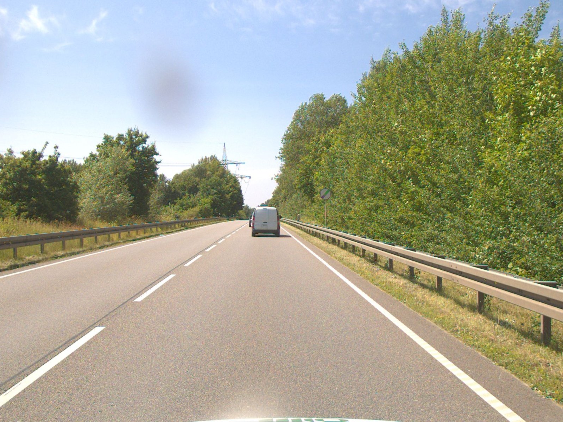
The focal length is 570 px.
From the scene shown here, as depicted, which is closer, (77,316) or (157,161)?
(77,316)

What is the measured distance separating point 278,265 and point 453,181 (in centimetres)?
532

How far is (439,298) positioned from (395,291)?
4.10 ft

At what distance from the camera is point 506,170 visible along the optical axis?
41.0 ft

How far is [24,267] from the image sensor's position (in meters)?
14.6

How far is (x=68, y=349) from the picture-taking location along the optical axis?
6.13 m

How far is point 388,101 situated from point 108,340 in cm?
2096

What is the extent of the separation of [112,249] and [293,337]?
643 inches

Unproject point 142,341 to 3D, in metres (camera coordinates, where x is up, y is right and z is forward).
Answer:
(-1.45, -1.62, 6.60)

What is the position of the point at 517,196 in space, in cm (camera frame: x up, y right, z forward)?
(29, 509, 1234)

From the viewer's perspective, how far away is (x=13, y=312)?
833 centimetres

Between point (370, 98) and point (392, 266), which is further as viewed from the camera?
point (370, 98)

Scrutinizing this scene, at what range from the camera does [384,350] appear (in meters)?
6.38

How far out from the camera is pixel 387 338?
273 inches

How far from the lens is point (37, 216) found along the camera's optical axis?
113 feet

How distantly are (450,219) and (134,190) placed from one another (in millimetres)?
42277

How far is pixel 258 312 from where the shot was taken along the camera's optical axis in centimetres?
853

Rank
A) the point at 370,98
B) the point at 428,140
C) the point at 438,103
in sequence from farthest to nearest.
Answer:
1. the point at 370,98
2. the point at 438,103
3. the point at 428,140

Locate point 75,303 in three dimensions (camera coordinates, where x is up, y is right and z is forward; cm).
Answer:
(-144, -336, 923)

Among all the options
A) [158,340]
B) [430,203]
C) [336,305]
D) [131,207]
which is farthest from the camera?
[131,207]

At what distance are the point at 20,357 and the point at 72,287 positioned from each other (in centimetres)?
523

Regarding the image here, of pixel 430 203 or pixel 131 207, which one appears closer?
pixel 430 203

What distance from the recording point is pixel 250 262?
16.7 meters
